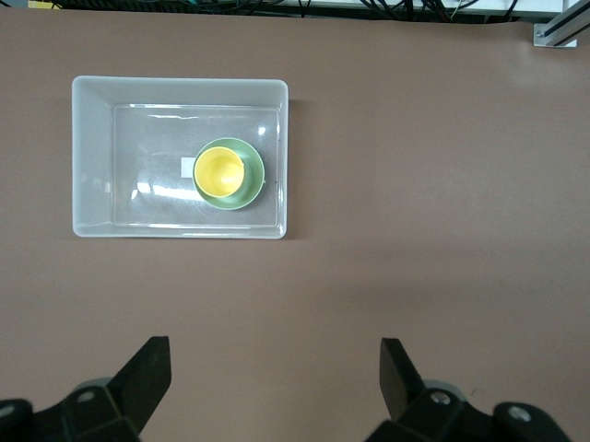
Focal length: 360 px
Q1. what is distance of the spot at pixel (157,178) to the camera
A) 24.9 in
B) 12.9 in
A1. A)

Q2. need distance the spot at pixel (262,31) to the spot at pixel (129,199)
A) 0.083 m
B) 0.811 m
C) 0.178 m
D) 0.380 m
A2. D)

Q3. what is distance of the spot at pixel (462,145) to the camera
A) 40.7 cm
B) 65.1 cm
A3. B)

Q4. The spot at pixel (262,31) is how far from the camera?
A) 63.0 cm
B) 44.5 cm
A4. A)

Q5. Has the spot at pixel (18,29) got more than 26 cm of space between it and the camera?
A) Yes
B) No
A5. A)

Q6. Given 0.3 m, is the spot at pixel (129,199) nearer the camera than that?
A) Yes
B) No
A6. B)

